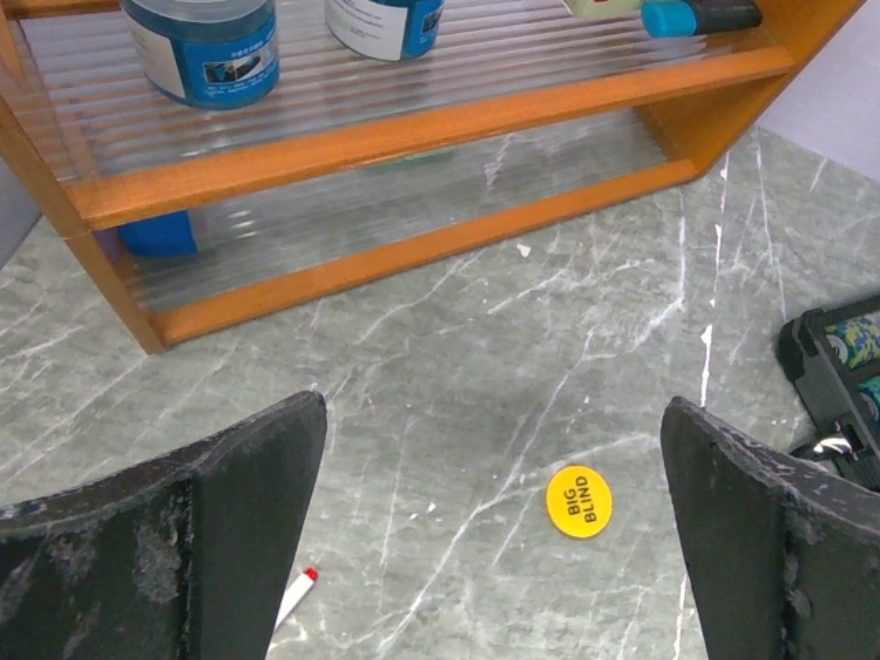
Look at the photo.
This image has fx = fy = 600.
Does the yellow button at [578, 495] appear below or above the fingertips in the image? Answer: below
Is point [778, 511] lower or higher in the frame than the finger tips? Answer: lower
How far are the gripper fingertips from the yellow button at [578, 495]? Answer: 29.7 cm
